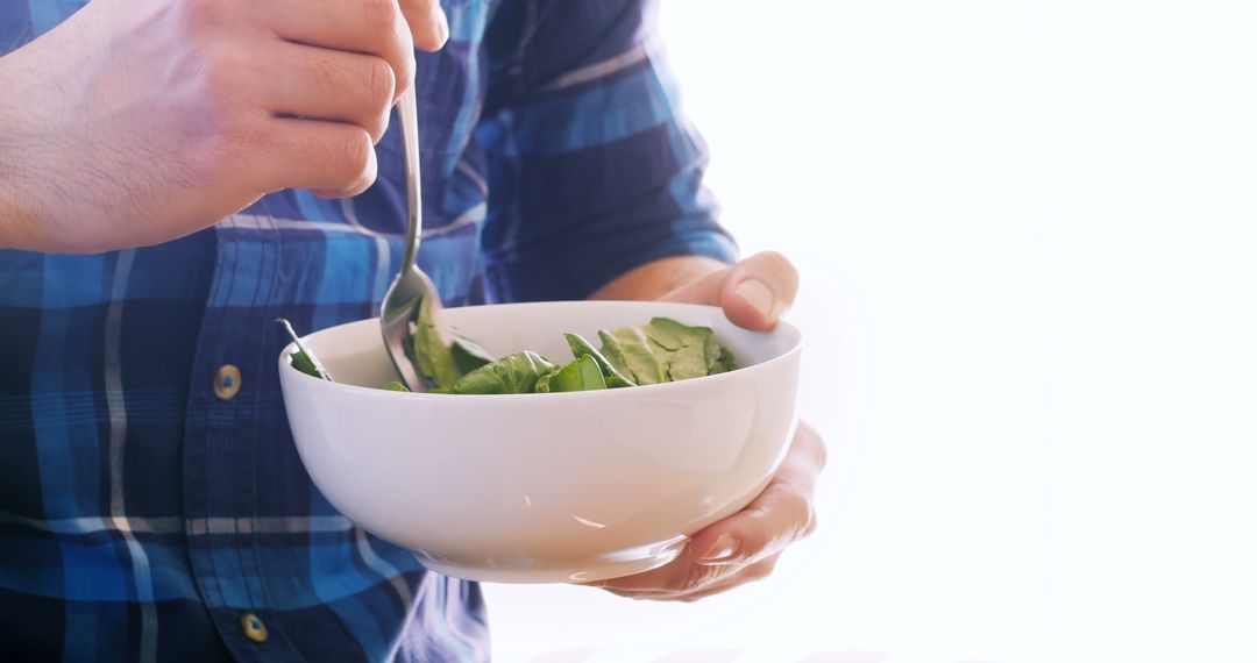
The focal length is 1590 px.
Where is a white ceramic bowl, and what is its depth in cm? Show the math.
Location: (544, 444)
Opposite edges: (302, 453), (792, 433)
Apparent size = sqrt((792 - 302)^2 + (453 - 433)^2) = 490 px
Physical size ≈ 14.3 cm
Distance from the camera = focal length * physical size / apparent size = 1590 * 14.3 / 490 = 46.4 cm
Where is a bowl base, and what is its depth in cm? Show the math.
Location: (562, 569)
Opposite edges: (428, 569), (680, 551)
Apparent size = sqrt((680 - 428)^2 + (569 - 551)^2) = 253 px
Physical size ≈ 7.6 cm
Distance from the camera = focal length * physical size / apparent size = 1590 * 7.6 / 253 = 47.8 cm
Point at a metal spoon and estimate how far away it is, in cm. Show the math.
Location: (410, 271)
Opposite edges: (410, 390), (412, 85)
Apparent size = sqrt((412 - 410)^2 + (390 - 85)^2) = 305 px
Physical size ≈ 10.4 cm
Distance from the camera = focal length * physical size / apparent size = 1590 * 10.4 / 305 = 54.2 cm
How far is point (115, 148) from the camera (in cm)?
45.8
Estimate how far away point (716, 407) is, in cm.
46.2
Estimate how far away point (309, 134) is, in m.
0.461
